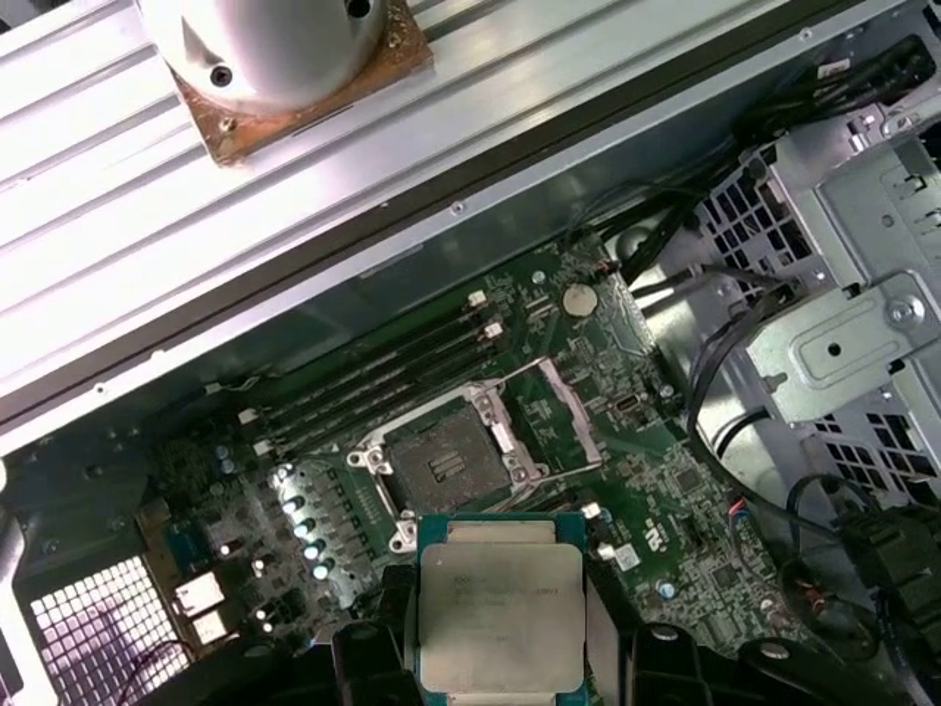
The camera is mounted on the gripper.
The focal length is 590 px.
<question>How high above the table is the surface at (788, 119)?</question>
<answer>0.10 meters</answer>
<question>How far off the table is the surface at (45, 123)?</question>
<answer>0.00 meters</answer>
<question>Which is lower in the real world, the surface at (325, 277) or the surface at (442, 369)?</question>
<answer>the surface at (442, 369)</answer>
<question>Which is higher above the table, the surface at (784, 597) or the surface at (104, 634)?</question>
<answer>the surface at (104, 634)</answer>
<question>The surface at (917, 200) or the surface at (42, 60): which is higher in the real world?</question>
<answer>the surface at (917, 200)</answer>
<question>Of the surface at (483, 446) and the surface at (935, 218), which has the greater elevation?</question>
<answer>the surface at (935, 218)</answer>
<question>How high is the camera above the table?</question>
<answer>0.36 meters</answer>
